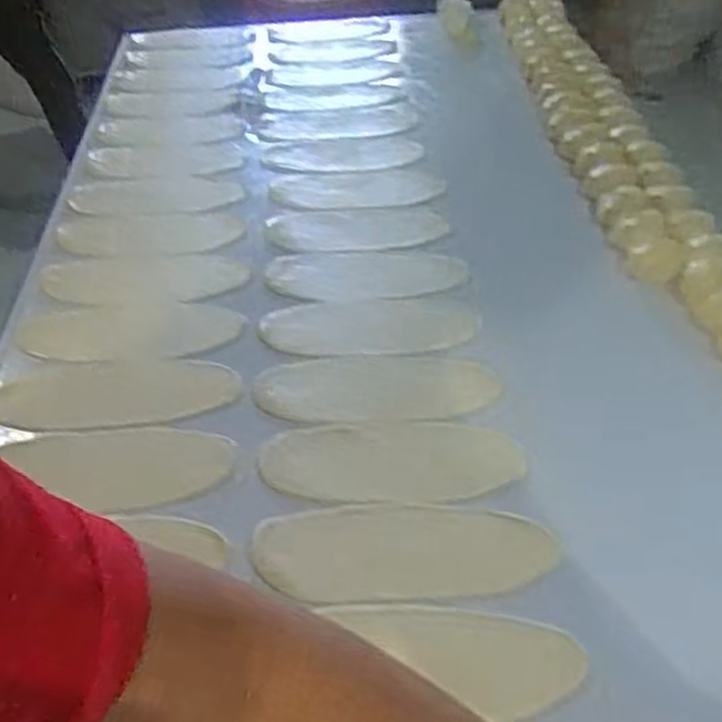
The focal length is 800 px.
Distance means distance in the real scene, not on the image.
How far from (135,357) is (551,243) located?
0.51m

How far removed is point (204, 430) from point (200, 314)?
0.585ft

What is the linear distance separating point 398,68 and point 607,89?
1.196 feet

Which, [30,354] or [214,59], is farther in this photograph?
[214,59]

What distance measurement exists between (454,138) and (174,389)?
0.61m

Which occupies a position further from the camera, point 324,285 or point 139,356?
point 324,285

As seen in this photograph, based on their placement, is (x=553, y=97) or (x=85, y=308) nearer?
(x=85, y=308)

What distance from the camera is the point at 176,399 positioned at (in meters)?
0.75

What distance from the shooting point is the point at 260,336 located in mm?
826

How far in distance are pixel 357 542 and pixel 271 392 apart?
0.18m

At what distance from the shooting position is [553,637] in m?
0.57

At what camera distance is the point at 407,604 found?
586mm

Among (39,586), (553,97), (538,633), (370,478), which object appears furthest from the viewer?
(553,97)

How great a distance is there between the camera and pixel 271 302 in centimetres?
86.7

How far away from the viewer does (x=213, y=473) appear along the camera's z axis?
686 mm

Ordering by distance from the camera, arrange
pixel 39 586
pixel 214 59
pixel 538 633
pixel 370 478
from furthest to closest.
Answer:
pixel 214 59 > pixel 370 478 > pixel 538 633 > pixel 39 586

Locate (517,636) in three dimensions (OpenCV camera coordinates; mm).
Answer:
(111, 196, 572)

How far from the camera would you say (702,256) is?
0.86 m

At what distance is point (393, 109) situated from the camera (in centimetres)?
122.2

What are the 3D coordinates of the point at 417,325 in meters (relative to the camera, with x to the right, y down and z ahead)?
(0.059, -0.037, 0.842)

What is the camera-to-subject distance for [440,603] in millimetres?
587

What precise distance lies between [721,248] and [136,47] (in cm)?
106.4

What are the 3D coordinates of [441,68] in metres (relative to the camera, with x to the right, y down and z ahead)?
(0.133, -0.486, 1.339)
